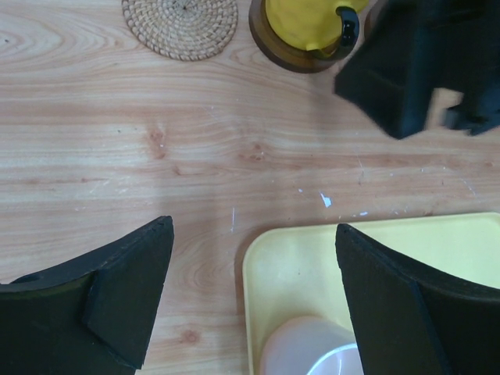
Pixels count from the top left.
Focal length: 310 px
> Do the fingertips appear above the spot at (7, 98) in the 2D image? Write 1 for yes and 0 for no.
0
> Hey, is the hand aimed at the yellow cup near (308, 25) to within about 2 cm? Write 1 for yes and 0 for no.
0
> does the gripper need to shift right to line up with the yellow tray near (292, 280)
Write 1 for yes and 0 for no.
1
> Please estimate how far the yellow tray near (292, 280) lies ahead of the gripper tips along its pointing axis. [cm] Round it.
3 cm
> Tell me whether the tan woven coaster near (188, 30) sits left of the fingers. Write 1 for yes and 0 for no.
1
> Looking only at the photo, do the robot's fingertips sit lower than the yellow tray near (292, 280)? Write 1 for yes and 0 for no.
0
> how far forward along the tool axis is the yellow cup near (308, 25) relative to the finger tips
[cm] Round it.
20 cm
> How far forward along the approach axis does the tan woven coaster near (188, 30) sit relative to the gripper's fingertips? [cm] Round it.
22 cm
